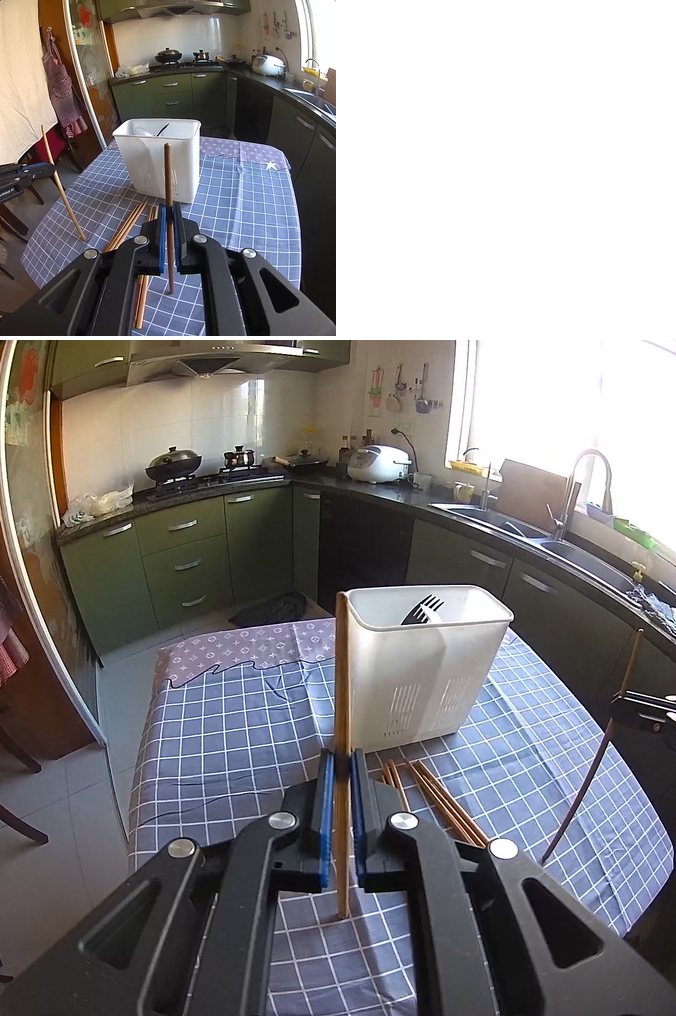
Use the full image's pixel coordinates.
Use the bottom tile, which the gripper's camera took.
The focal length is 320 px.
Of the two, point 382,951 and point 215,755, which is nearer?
point 382,951

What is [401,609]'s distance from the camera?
0.283 metres

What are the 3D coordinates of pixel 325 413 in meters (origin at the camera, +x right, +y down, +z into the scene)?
(-0.083, -1.809, 1.634)

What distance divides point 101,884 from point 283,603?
5.821ft

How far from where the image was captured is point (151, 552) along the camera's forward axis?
129.9 cm

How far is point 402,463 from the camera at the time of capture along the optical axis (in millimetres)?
1378

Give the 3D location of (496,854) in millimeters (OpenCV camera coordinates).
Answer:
(38, 42, 62)

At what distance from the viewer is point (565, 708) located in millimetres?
386

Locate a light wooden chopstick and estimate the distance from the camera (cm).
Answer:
[342, 704], 13.1 cm

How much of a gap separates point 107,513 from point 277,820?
180.4 centimetres

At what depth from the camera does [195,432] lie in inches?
55.02

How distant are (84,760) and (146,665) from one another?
633mm

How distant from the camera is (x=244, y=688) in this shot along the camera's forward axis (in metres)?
0.395

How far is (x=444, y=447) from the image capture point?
4.194 ft

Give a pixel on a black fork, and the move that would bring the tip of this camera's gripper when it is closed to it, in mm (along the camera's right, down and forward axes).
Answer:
[424, 607], offset (67, -92, 113)

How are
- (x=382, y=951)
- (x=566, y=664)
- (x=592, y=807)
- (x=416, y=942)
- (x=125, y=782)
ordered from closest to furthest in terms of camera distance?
1. (x=416, y=942)
2. (x=382, y=951)
3. (x=592, y=807)
4. (x=566, y=664)
5. (x=125, y=782)

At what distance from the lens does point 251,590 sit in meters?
1.821

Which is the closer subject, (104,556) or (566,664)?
(566,664)

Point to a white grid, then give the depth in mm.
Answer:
(238, 725), 349 mm

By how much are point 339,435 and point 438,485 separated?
2.608 ft
